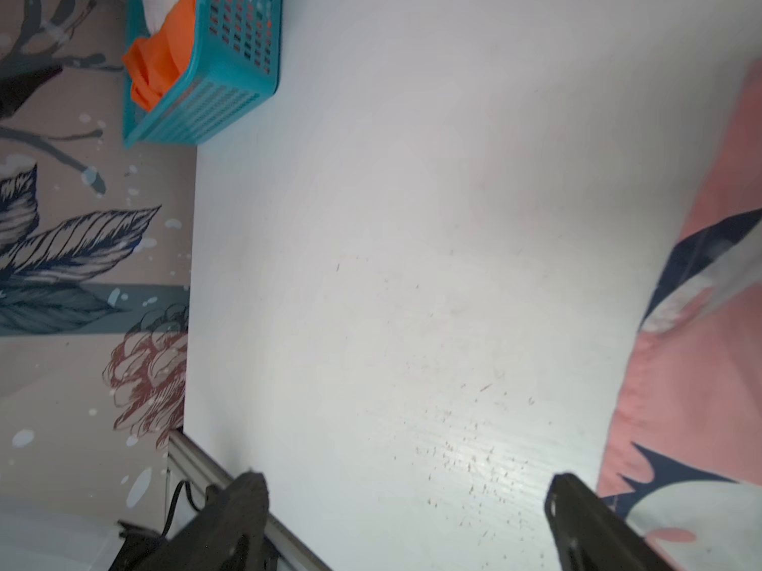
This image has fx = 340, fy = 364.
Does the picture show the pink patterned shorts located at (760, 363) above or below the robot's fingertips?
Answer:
above
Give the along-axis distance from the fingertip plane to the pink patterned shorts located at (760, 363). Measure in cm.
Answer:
6.1
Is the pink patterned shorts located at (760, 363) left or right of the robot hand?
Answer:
right
